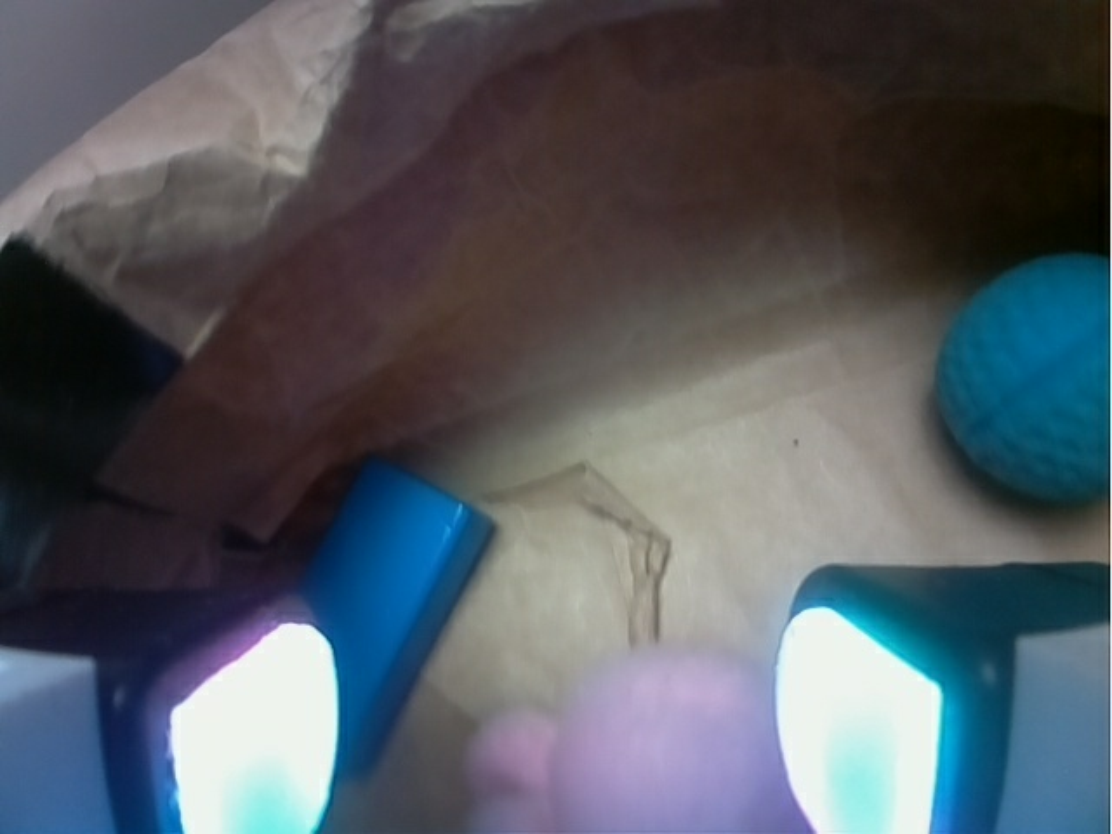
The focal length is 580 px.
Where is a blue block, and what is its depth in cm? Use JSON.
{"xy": [403, 581], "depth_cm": 12.9}
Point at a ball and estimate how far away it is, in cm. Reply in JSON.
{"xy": [1036, 372], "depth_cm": 8.7}
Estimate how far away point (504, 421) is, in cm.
14.9
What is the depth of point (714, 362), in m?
0.136
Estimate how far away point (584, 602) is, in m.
0.128
